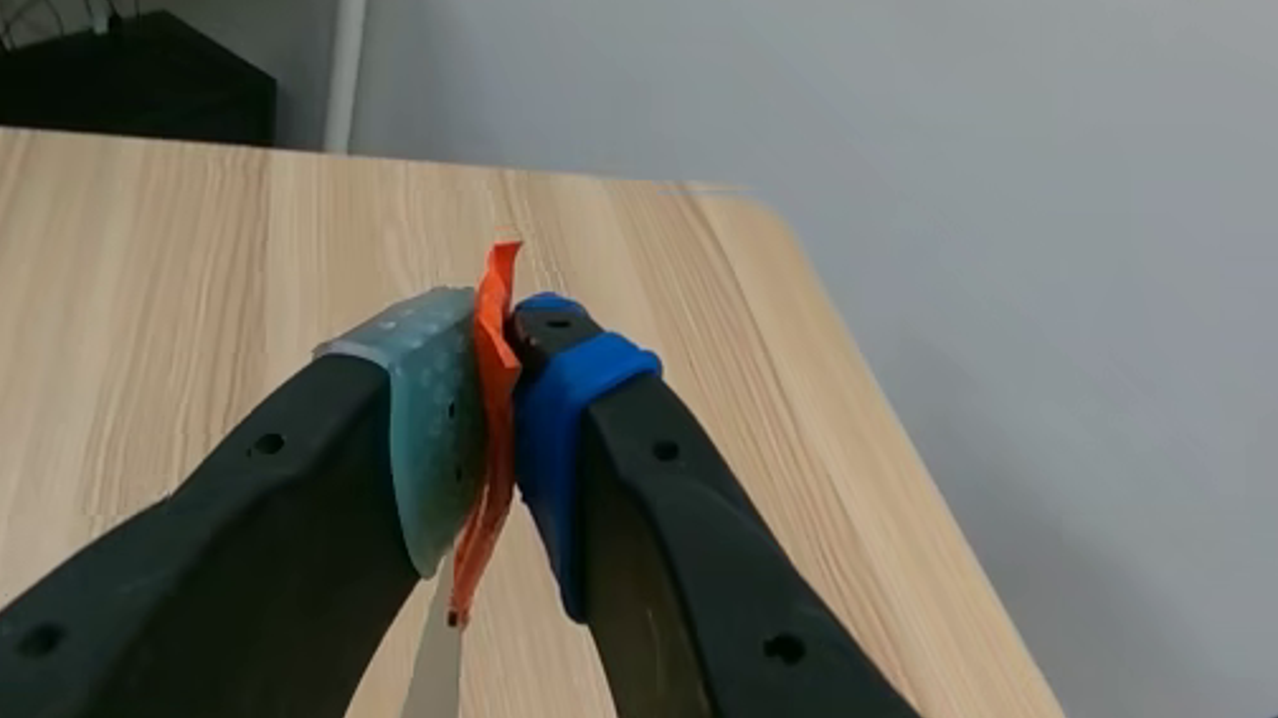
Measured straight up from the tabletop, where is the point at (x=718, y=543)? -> roughly 356 mm
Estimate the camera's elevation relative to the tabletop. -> roughly 415 mm
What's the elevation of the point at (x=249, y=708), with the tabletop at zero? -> roughly 336 mm
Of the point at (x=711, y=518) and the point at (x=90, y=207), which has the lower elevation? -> the point at (x=90, y=207)
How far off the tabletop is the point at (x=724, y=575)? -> roughly 357 mm
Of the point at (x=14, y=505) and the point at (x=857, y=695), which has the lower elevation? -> the point at (x=14, y=505)
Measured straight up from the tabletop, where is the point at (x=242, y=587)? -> roughly 344 mm
